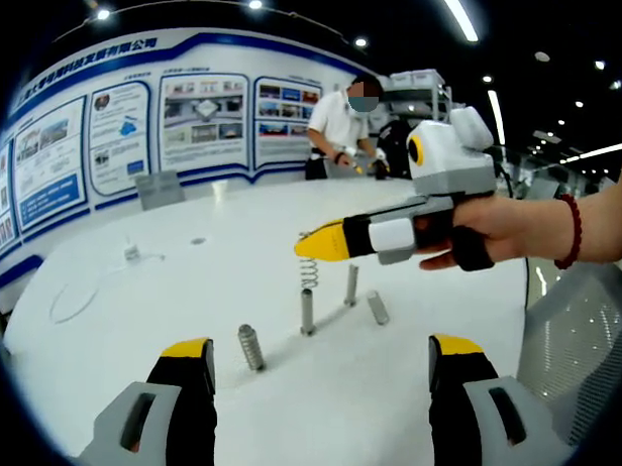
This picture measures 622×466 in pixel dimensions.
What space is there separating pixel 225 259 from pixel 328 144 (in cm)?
122.7

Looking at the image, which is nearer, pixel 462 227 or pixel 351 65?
pixel 462 227

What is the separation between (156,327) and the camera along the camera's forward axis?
20.3 centimetres

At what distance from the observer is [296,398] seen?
0.143 metres

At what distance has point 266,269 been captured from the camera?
0.349 m

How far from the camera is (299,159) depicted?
102.46 inches

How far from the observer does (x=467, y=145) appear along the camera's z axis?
4.82 inches

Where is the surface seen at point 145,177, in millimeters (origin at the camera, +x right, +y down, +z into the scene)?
(-1381, -477, 1353)

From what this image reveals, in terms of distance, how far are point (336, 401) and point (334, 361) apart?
0.046 metres

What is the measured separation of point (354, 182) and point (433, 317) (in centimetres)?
124.7

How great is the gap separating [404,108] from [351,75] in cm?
104.7

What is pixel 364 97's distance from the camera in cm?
121.9

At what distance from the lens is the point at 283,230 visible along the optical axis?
520 mm

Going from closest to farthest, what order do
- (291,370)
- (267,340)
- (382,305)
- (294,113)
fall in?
1. (291,370)
2. (267,340)
3. (382,305)
4. (294,113)

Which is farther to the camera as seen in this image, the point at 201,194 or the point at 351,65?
the point at 351,65

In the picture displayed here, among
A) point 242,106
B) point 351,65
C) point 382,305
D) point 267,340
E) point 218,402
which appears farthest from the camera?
point 351,65

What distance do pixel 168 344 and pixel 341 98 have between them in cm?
162.9

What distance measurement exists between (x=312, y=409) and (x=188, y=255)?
378 mm

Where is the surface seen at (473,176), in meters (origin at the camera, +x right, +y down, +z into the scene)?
(0.120, -0.044, 0.122)

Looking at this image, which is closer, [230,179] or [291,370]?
[291,370]

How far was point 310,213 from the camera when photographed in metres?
0.658

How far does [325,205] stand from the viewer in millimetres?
755

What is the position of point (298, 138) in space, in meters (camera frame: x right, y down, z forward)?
(-0.162, -1.175, 2.484)
